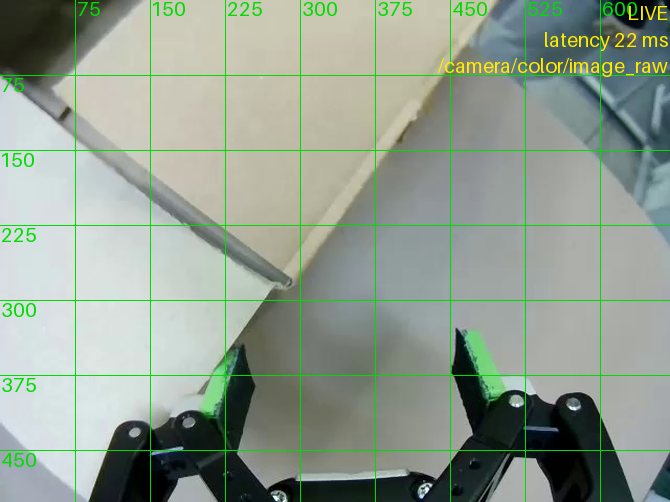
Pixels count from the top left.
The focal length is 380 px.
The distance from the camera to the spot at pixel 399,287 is 24.7 cm.
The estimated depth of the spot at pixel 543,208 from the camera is 25.3 cm.
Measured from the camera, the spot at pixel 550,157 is 25.9 cm away.
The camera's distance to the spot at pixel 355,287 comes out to 24.8 cm.
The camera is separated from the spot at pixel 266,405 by 23.9 cm.
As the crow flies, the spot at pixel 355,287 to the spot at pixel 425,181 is 8.9 cm.
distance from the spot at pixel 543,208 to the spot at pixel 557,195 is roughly 1.9 cm
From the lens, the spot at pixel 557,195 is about 25.4 cm away.
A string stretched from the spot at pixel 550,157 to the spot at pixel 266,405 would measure 28.0 cm.
